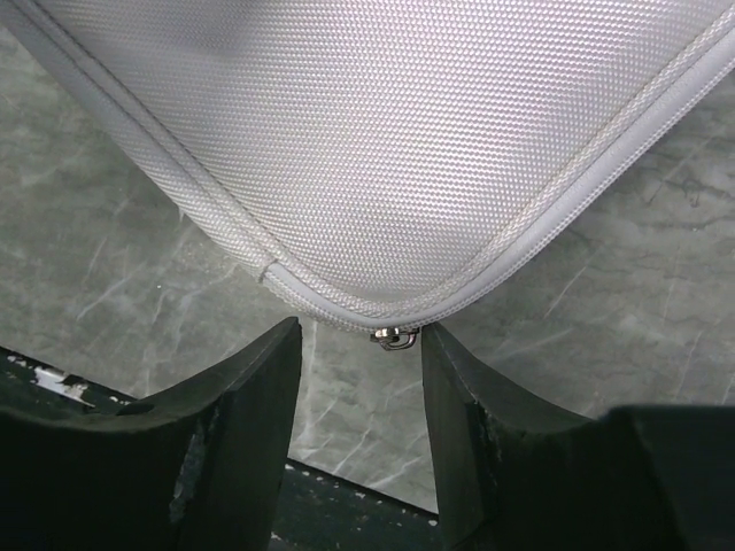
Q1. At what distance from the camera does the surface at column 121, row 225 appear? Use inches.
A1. 9.2 in

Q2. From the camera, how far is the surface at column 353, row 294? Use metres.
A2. 0.137 m

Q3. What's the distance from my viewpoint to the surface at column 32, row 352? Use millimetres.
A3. 245 mm

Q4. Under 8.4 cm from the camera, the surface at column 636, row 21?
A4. No

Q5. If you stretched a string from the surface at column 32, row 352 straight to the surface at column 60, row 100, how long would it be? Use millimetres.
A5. 136 mm

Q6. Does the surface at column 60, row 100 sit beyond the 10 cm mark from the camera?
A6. Yes

